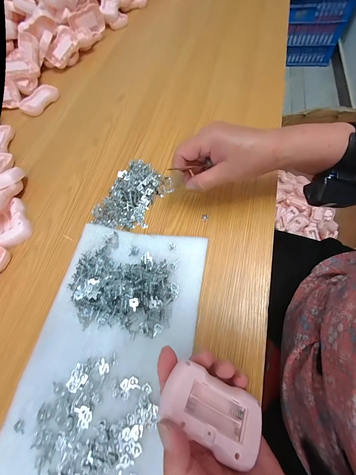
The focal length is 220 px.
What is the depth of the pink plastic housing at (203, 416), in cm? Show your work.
Endpoints: (163, 389), (260, 444)
Real span ≈ 9.6 cm
Span in pixels = √((260 - 163)² + (444 - 389)²) = 112 px
Depth = focal length · real span / span in pixels = 220 · 9.6 / 112 = 18.9 cm
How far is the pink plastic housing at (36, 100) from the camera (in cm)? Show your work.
Endpoints: (24, 113), (55, 86)
Real span ≈ 9.4 cm
Span in pixels = √((55 - 24)² + (113 - 86)²) = 41 px
Depth = focal length · real span / span in pixels = 220 · 9.4 / 41 = 50.4 cm
